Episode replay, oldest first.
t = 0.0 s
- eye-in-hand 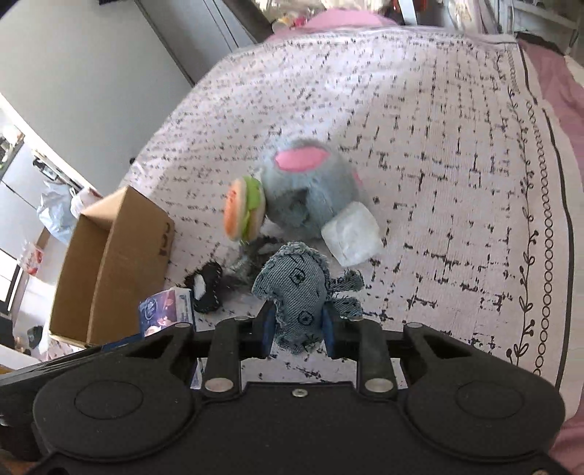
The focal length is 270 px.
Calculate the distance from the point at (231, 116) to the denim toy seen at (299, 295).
419mm
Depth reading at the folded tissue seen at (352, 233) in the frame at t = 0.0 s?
208mm
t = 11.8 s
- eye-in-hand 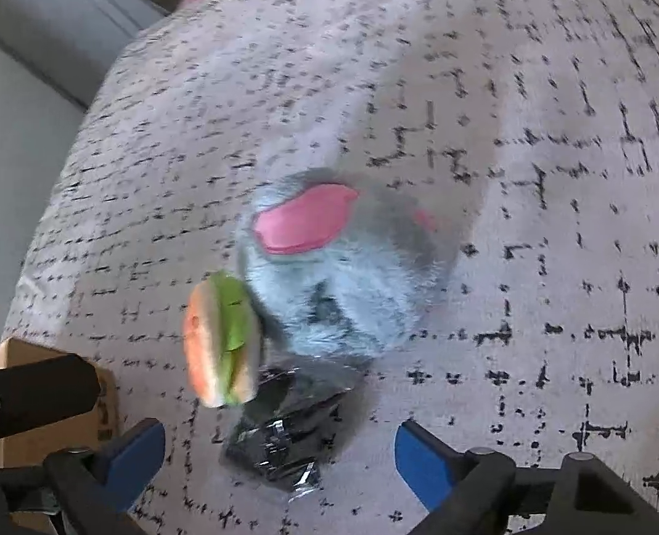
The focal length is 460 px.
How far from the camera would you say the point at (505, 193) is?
225mm
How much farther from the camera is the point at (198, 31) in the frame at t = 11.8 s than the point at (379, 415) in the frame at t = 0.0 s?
465mm
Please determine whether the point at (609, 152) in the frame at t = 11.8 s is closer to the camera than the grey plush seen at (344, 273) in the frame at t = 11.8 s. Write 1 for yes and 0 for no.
0
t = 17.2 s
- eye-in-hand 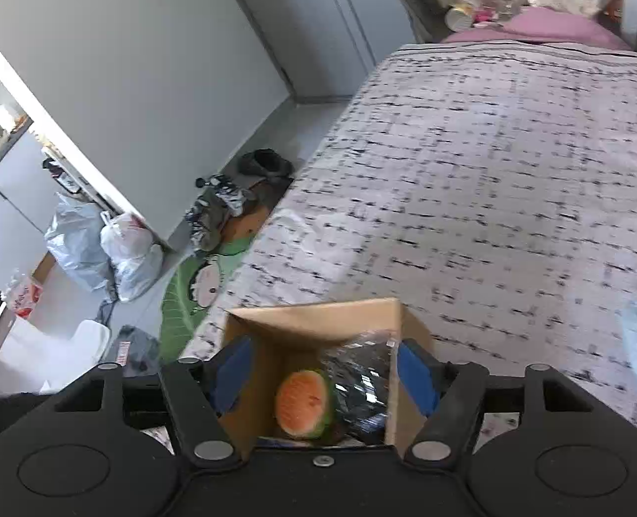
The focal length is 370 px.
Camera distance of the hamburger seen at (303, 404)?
288mm
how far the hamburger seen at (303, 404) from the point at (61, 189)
1525mm
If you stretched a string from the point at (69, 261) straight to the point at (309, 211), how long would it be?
1245mm
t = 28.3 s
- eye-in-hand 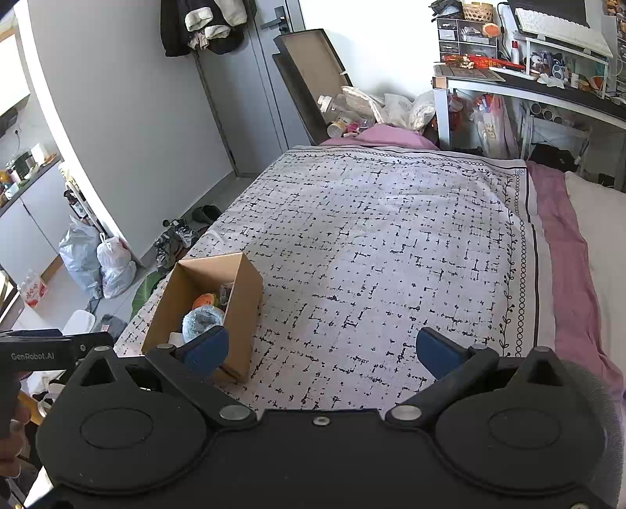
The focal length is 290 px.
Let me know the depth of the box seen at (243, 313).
435mm
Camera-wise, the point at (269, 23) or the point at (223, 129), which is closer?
The point at (269, 23)
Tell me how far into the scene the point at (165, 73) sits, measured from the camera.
1222mm
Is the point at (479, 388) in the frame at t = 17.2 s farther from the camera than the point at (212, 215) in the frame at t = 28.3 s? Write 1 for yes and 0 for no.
0
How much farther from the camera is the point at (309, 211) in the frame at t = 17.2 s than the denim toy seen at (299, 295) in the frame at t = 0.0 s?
336mm
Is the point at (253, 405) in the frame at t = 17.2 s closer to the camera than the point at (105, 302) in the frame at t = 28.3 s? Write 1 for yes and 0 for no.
1
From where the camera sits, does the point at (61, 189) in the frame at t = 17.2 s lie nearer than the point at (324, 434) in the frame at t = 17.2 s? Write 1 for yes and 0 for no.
0
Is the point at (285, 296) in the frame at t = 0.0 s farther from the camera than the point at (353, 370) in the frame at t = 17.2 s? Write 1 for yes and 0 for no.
0
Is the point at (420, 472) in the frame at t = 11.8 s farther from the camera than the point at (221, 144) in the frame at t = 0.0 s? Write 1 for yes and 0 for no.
0
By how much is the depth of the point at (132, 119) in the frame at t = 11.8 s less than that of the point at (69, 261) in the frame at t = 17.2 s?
735mm
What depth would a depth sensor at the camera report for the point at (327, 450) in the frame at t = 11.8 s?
210mm
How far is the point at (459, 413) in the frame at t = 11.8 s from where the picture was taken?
189mm
